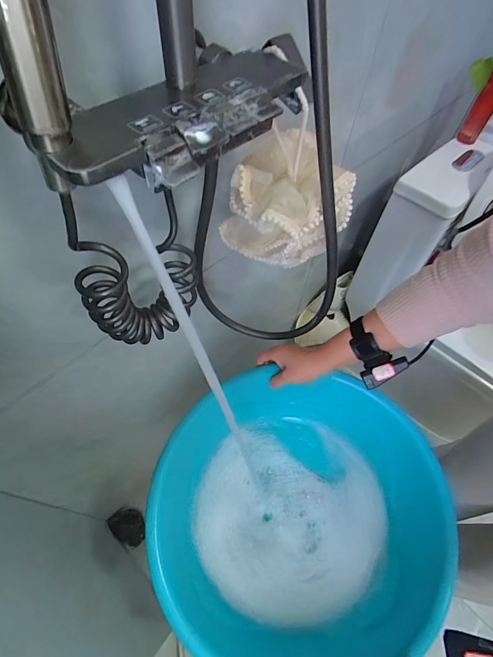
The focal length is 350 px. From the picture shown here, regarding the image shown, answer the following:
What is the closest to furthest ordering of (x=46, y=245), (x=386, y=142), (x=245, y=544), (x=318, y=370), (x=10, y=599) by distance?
(x=46, y=245)
(x=10, y=599)
(x=318, y=370)
(x=245, y=544)
(x=386, y=142)

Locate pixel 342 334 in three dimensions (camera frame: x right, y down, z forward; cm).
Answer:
(14.7, 1.0, 53.6)

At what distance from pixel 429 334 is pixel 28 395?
1.779 ft

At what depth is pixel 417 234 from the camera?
83.1cm

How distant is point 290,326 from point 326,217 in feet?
2.630

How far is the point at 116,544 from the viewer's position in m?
0.998

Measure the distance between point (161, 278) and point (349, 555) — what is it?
61.5cm

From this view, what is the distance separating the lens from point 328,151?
13.49 inches

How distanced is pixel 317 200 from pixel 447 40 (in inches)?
27.97

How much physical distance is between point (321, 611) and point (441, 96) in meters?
1.161

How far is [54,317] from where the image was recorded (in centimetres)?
41.0

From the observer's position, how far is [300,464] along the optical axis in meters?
0.722

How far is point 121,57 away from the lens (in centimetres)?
29.2

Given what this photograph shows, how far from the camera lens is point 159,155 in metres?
0.239

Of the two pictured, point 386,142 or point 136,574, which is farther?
point 136,574

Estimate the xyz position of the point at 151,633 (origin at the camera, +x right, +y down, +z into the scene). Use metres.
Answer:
(-0.236, 0.759, 0.873)

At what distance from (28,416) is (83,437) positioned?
17.4cm

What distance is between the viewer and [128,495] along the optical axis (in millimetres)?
1037

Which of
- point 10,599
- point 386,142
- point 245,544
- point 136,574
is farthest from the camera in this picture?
point 136,574

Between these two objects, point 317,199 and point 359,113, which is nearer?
point 317,199

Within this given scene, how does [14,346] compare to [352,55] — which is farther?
[352,55]

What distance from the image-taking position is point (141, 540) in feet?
3.287

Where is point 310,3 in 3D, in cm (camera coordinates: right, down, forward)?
(4.7, -24.2, 26.1)
